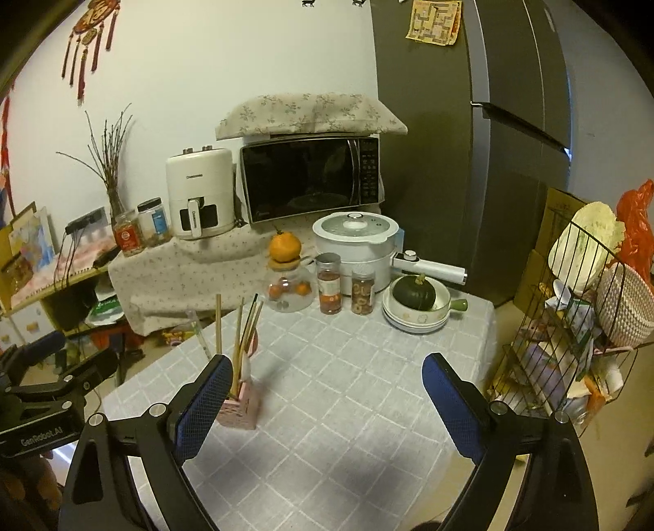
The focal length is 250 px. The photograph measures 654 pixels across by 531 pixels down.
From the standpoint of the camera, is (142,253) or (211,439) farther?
(142,253)

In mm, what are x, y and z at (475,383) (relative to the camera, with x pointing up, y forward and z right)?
(-198, 423, 300)

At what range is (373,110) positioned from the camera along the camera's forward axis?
63.7 centimetres

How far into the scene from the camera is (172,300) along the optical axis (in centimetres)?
76.3

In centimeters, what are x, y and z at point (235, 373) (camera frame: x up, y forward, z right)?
(-13.1, 34.6, -14.1)

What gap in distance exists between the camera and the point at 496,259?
765 mm

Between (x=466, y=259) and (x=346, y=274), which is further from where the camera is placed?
(x=466, y=259)

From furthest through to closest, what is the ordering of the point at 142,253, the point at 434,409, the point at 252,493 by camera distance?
the point at 142,253, the point at 434,409, the point at 252,493

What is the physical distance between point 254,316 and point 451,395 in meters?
0.324

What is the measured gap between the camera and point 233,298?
0.828m

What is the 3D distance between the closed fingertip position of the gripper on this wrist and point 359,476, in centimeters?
30.7

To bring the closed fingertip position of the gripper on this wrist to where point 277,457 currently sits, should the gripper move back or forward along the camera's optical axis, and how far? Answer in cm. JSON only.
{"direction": "forward", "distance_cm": 20.2}

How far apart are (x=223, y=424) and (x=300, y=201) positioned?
64.3 centimetres

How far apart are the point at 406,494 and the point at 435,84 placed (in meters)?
1.061

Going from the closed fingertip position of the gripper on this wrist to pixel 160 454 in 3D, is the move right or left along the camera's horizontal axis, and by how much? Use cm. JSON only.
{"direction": "left", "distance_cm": 5.0}

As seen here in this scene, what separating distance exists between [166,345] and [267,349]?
2.152 ft

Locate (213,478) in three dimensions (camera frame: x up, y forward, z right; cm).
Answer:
(-30.9, 28.5, -18.6)

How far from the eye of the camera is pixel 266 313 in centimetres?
64.9

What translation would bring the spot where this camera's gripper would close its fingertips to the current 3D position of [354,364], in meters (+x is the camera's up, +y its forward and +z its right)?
(-0.121, 0.368, 0.051)

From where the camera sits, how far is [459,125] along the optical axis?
0.577 meters

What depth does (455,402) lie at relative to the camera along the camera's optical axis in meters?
0.080

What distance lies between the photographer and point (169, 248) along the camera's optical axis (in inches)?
27.77

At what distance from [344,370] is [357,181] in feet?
1.938

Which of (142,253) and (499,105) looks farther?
(142,253)

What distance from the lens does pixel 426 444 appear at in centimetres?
33.4

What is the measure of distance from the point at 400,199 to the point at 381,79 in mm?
586

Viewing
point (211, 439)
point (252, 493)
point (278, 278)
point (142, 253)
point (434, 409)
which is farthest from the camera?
point (142, 253)
